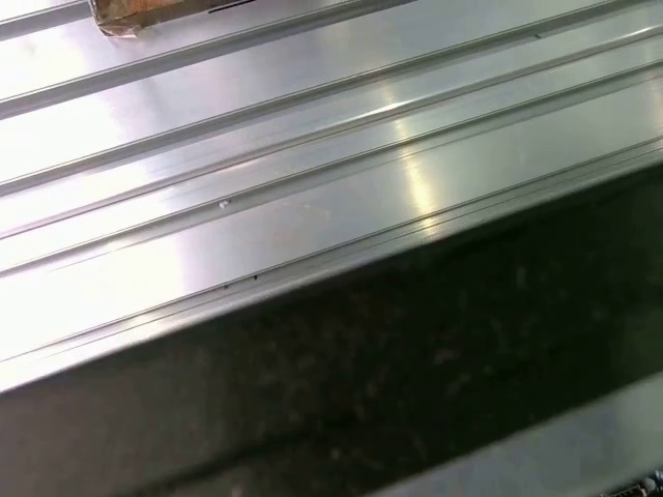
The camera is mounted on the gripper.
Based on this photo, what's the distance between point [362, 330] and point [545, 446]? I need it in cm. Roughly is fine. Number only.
9
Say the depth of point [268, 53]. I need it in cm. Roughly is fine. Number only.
21
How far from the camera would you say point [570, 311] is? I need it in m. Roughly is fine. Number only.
0.18
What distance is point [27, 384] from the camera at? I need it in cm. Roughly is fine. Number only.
17
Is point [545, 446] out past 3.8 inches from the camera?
yes
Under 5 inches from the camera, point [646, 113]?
no
